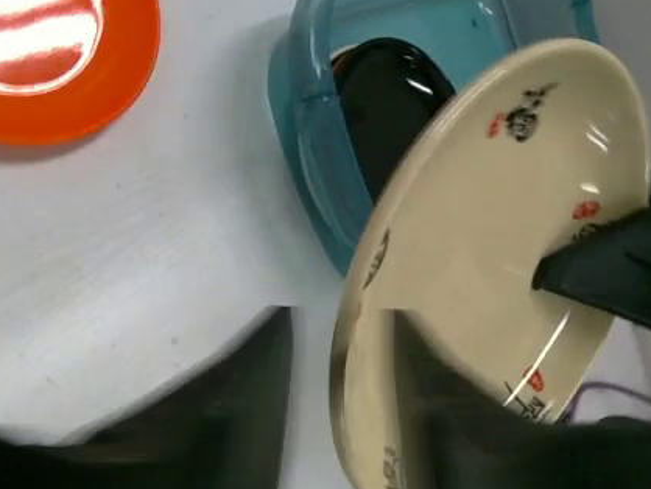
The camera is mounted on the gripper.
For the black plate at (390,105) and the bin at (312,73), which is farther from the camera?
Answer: The black plate.
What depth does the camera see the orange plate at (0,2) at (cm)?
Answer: Approximately 29.9 centimeters.
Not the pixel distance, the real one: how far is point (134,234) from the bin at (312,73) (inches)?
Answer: Approximately 5.1 inches.
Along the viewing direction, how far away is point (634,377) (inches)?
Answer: Approximately 29.3 inches.
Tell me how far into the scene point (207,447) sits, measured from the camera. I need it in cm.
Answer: Approximately 6.9 centimeters.
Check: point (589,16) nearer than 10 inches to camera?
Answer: No.
